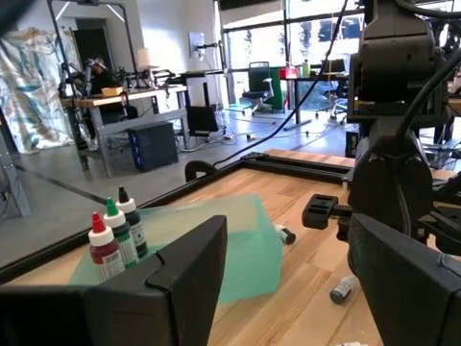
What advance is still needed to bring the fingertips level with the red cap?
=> Around 244mm.
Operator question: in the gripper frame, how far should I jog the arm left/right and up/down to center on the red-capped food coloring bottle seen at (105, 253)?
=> 208mm left, 168mm down.
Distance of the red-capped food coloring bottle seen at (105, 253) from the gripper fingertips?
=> Around 356mm.
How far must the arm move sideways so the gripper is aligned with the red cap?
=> 214mm left.
